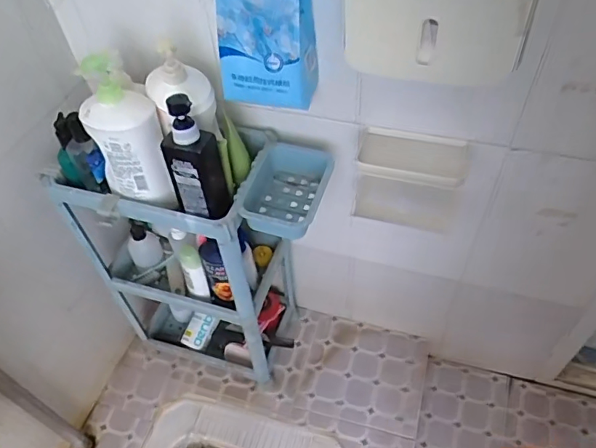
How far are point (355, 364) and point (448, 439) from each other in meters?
0.300

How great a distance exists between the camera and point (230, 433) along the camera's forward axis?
1232mm

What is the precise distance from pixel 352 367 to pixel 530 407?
1.600 feet

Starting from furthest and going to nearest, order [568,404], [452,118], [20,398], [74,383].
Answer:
[568,404]
[74,383]
[20,398]
[452,118]

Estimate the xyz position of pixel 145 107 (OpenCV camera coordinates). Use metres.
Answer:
(-0.235, -0.180, 0.773)

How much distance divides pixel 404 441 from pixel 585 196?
69.8 centimetres

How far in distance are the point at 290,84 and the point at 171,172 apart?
227mm

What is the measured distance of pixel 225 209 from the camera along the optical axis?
835 millimetres

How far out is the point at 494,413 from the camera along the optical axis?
1.319 meters

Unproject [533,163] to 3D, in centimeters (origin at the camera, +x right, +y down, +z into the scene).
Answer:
(38.3, -9.9, 81.9)

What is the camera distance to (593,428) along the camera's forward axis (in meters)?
1.294

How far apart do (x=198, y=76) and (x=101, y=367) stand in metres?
0.843

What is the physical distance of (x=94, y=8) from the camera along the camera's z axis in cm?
88.5

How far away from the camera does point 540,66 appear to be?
27.42 inches

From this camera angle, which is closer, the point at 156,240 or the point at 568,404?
the point at 156,240

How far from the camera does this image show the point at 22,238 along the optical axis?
0.941 meters

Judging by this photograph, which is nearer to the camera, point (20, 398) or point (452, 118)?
point (452, 118)

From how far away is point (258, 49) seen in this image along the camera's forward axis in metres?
0.730

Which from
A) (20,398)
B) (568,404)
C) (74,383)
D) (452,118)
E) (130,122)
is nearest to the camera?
(130,122)

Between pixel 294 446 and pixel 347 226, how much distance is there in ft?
1.816

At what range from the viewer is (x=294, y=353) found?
1.342 metres

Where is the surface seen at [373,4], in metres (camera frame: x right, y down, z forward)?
(0.084, -0.241, 0.553)

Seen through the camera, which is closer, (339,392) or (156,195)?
(156,195)
